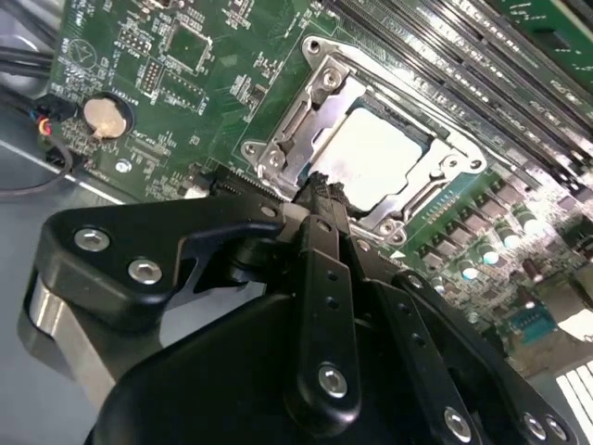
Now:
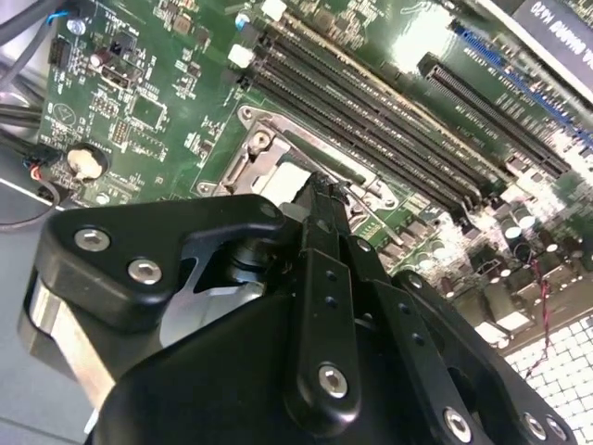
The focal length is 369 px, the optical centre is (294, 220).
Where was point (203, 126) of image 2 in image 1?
[256, 66]
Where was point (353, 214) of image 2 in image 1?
[431, 179]
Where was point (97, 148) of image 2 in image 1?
[121, 99]
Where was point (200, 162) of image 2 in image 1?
[248, 115]
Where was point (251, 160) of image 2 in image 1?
[314, 109]
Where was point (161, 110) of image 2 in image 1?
[205, 45]
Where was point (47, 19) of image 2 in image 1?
out of view
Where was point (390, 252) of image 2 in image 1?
[469, 227]
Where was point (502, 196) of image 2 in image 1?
out of view
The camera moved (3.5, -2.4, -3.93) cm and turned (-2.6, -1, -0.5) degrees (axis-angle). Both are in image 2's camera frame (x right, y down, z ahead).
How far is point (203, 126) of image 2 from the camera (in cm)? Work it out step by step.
Match in image 1: (256, 66)
Lens distortion: small
Without the rotation = (256, 66) rotated by (2.6, 1, 0.5) degrees = (263, 46)
Disparity in y = 46 - 126 = -80 px
Pixels from centre = 46 - 220 = -174 px
Depth = (focal length × move down - pixels from centre × move ahead) / disparity = (369 × (-2.4) - (-174) × (-3.93)) / (-80) = (-885.6 - 683.82) / (-80) = -1569.42 / (-80) = 19.6 cm
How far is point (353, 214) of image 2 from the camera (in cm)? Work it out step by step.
Match in image 1: (431, 179)
Lens distortion: small
Without the rotation = (431, 179) rotated by (2.6, 1, 0.5) degrees = (440, 163)
Disparity in x = 440 - 353 = 87 px
Pixels from centre = 440 - 294 = 146 px
Depth = (focal length × move right - pixels from centre × move ahead) / disparity = (369 × 3.5 - 146 × (-3.93)) / 87 = (1291.5 - (-573.78)) / 87 = 1865.28 / 87 = 21.4 cm
